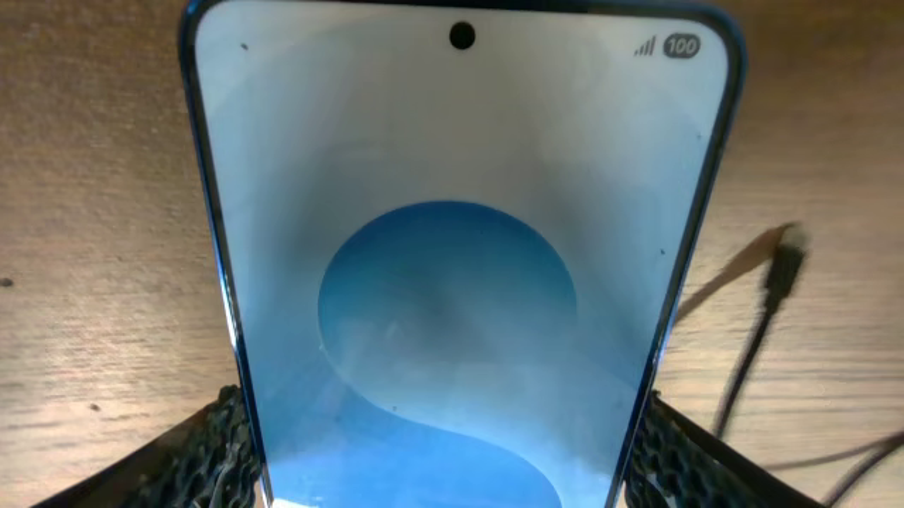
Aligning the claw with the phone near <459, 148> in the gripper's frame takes 0.2 cm to the right and 5.7 cm up.
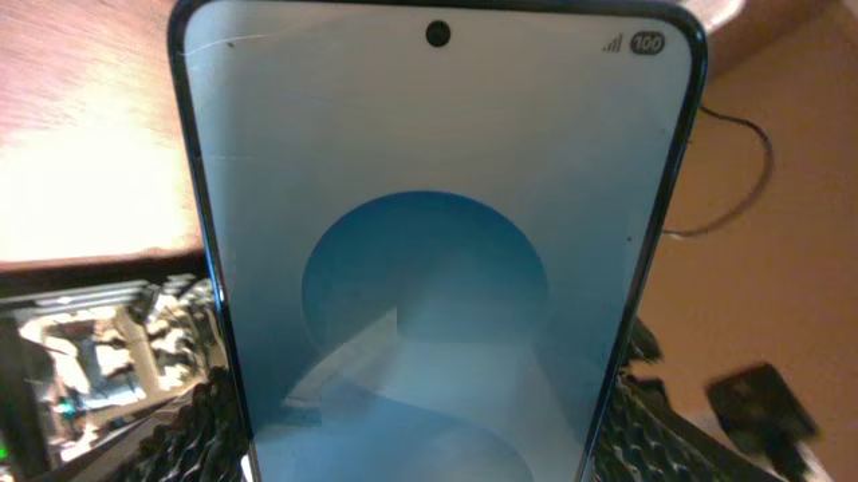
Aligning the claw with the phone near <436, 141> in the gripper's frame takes 0.2 cm to the right and 5.7 cm up.
